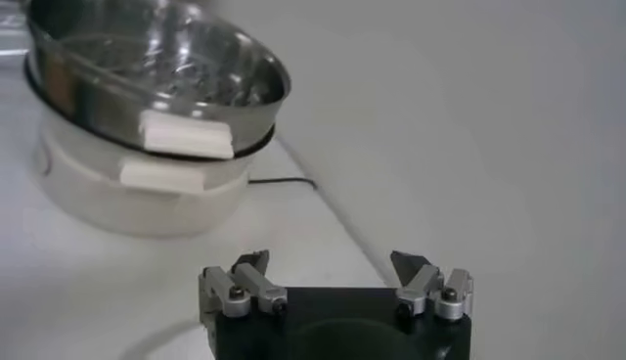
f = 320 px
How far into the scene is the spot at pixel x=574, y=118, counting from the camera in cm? The spot at pixel x=574, y=118 sits about 35.2 cm away.
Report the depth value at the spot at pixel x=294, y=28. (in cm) Approximately 74.0 cm.
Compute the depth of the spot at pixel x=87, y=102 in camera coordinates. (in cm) Approximately 30.3 cm.
